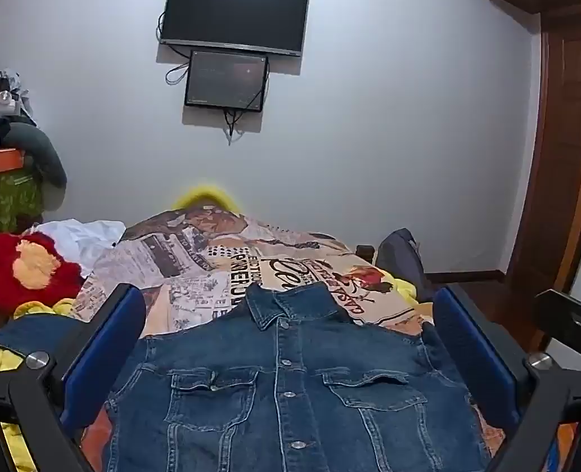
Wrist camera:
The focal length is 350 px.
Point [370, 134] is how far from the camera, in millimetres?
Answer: approx. 1872mm
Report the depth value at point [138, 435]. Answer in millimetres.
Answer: approx. 356mm
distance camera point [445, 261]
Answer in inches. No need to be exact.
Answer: approx. 88in
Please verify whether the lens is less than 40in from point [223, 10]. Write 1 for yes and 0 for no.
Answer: 0
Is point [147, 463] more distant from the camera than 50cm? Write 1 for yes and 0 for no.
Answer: 0
